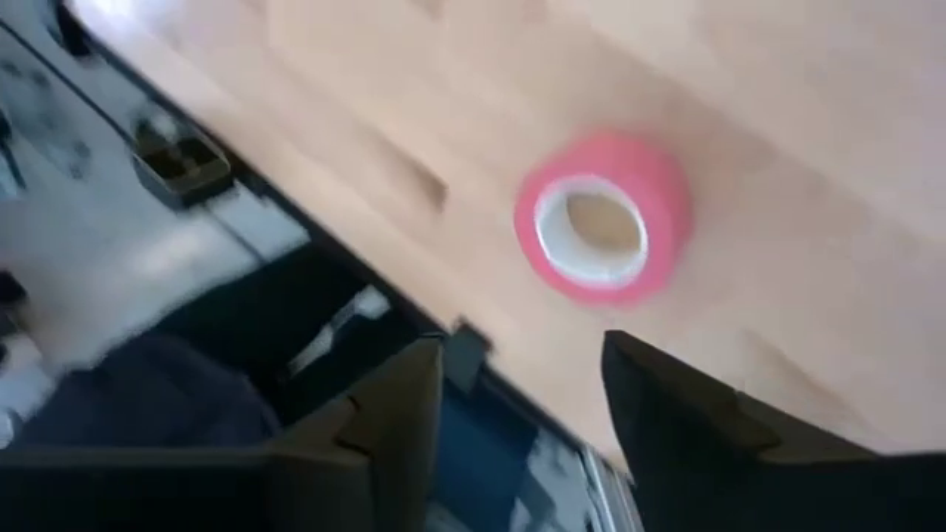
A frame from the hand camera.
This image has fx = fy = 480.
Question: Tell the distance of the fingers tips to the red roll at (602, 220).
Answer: The fingertips are 4.4 inches from the red roll at (602, 220).

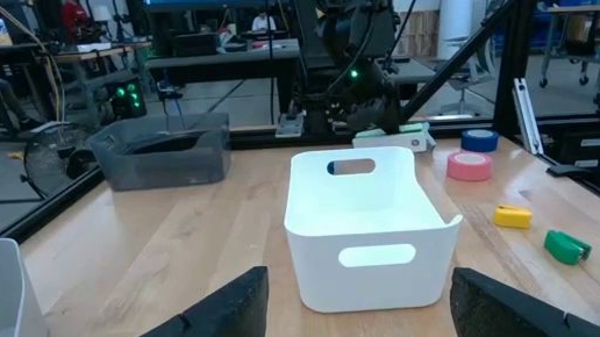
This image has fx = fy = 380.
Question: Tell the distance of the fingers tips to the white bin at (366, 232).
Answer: The fingertips are 6.5 inches from the white bin at (366, 232).

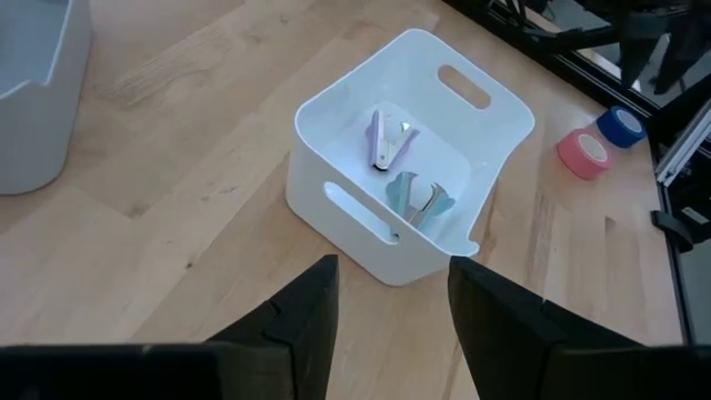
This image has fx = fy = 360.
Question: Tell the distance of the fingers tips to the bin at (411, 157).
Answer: The fingertips are 9.7 inches from the bin at (411, 157).

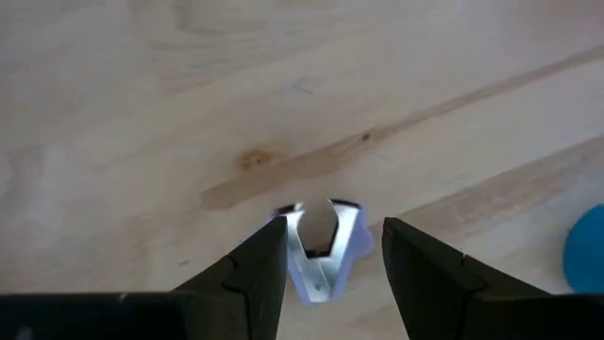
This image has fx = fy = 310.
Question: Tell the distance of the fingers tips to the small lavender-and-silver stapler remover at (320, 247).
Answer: The fingertips are 2.0 inches from the small lavender-and-silver stapler remover at (320, 247).

